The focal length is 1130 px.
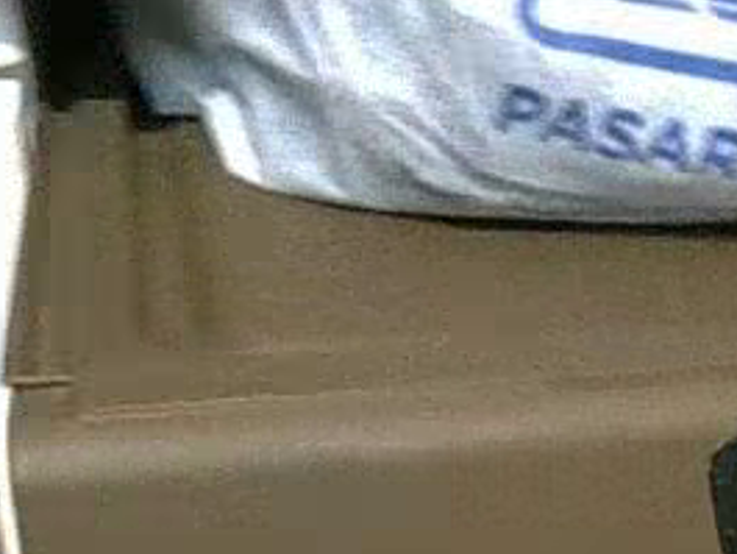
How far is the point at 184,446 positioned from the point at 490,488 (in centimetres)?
6.4

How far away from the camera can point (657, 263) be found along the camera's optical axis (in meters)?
0.320

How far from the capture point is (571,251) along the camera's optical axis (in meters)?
0.325

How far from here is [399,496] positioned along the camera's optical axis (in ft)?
0.756

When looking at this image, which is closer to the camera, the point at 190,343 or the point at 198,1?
the point at 190,343

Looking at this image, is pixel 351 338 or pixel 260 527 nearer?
pixel 260 527

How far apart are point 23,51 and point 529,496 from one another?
8.07 inches

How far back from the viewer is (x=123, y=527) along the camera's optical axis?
219 mm

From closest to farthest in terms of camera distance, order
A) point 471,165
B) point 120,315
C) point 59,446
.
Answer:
point 59,446, point 120,315, point 471,165

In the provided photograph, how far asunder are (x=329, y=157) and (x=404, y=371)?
3.92 inches

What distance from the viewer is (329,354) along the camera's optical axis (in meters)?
0.263

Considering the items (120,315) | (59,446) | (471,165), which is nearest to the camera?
(59,446)

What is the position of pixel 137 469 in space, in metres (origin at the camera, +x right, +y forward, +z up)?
(-0.046, 0.221, -0.039)

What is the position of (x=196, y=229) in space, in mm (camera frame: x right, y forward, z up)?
(-48, 315, 13)

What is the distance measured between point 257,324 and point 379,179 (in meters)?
0.080

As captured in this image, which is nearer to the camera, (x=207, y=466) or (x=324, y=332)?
(x=207, y=466)

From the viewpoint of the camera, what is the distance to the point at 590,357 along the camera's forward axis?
0.269 m

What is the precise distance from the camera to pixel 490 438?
239 millimetres

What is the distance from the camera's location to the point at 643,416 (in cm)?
24.8

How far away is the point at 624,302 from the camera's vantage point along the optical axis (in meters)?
0.297

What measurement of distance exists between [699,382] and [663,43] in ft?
0.322

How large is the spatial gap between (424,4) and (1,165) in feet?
0.418

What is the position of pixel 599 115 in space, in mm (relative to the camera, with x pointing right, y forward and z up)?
(61, 314, 42)
